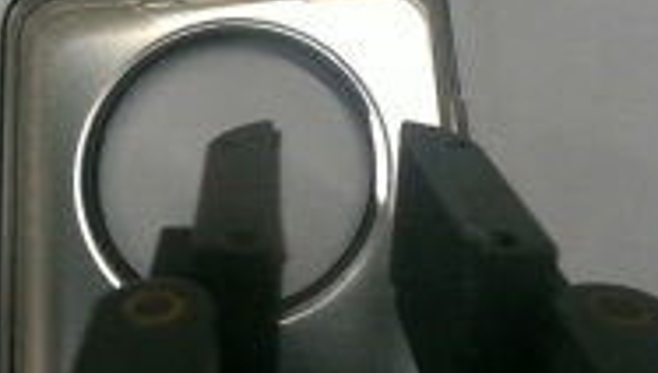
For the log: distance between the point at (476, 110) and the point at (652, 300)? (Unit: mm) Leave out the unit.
68
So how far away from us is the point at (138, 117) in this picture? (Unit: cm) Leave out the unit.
14.1
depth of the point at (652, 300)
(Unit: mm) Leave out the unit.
77
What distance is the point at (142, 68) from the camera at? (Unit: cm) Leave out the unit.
14.2
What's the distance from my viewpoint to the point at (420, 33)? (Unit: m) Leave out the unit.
0.143
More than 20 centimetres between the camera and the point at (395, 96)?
No
